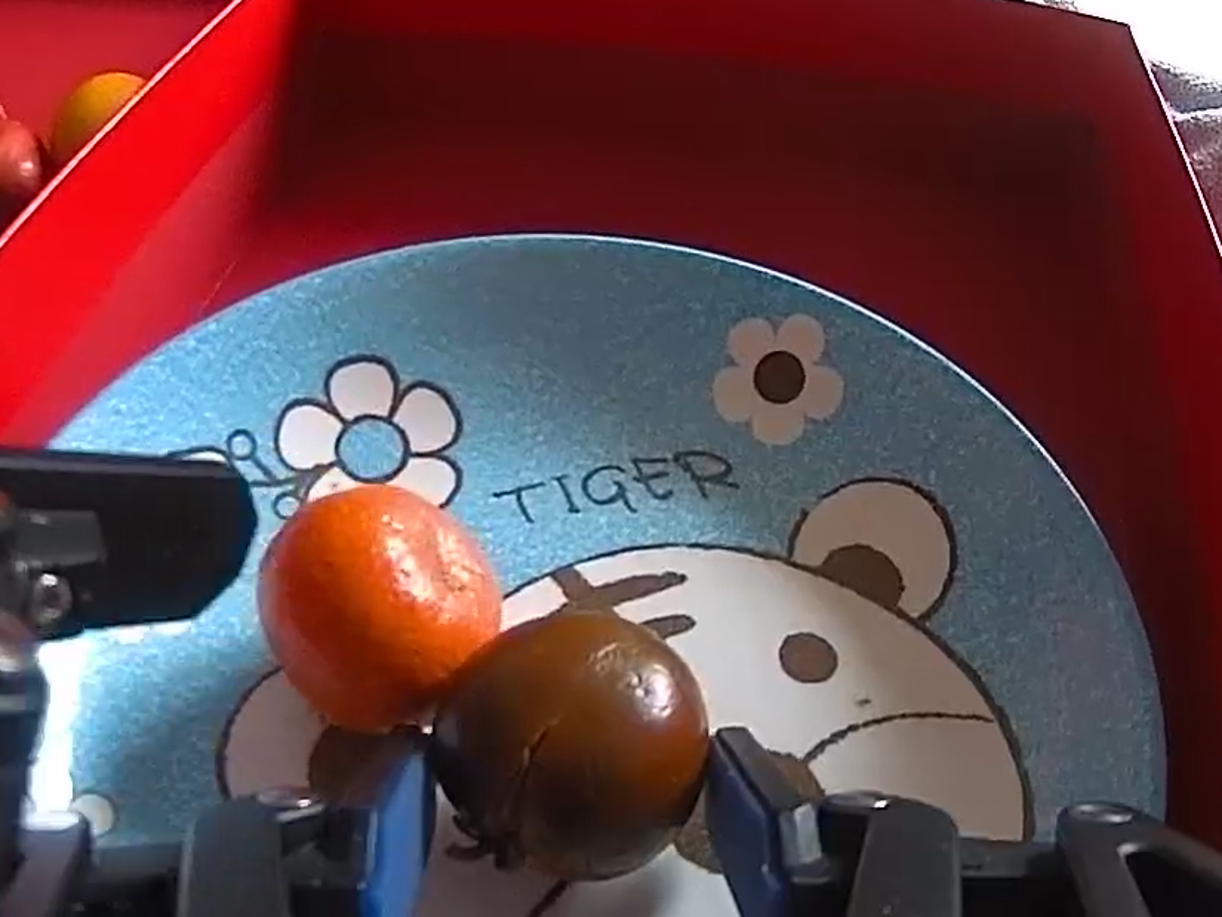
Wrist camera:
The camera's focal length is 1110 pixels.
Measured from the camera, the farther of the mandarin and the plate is the plate.
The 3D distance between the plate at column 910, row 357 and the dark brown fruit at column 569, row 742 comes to 11.8 centimeters.
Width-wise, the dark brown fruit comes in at 3.4 centimeters.
